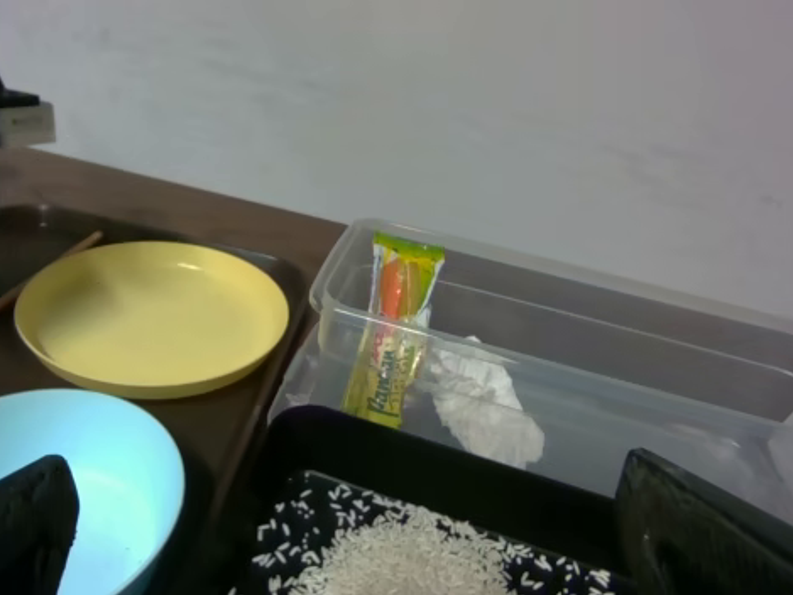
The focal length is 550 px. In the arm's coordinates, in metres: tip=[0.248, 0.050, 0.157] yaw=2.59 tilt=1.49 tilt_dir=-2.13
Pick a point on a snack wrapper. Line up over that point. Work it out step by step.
Snack wrapper: pixel (410, 261)
Going straight down, the gripper lands: below the picture
Offset right in the picture ≈ 0.054 m
Offset up in the picture ≈ 0.254 m
Picture right, in the arm's axes = (cos(yaw), sin(yaw)) = (cos(2.59), sin(2.59)) = (-0.852, 0.524)
Picture up, in the arm's axes = (-sin(yaw), cos(yaw)) = (-0.524, -0.852)
Move = offset right · picture right + offset up · picture up = 0.054 · (-0.852, 0.524) + 0.254 · (-0.524, -0.852) = (-0.179, -0.188) m
New position = tip + move = (0.248, 0.050) + (-0.179, -0.188) = (0.069, -0.138) m
Distance to move = √((-0.179)² + (-0.188)²) = 0.260 m
Lined up already (within 0.02 m)? 0.260 ≥ 0.02, so no
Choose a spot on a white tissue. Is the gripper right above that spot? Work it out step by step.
White tissue: pixel (487, 421)
Going straight down, the gripper lands: below the picture
Offset right in the picture ≈ 0.108 m
Offset up in the picture ≈ 0.187 m
Picture right, in the arm's axes = (cos(yaw), sin(yaw)) = (cos(2.59), sin(2.59)) = (-0.852, 0.524)
Picture up, in the arm's axes = (-sin(yaw), cos(yaw)) = (-0.524, -0.852)
Move = offset right · picture right + offset up · picture up = 0.108 · (-0.852, 0.524) + 0.187 · (-0.524, -0.852) = (-0.190, -0.103) m
New position = tip + move = (0.248, 0.050) + (-0.190, -0.103) = (0.058, -0.053) m
Distance to move = √((-0.190)² + (-0.103)²) = 0.216 m
Lined up (within 0.02 m)? 0.216 ≥ 0.02, so no
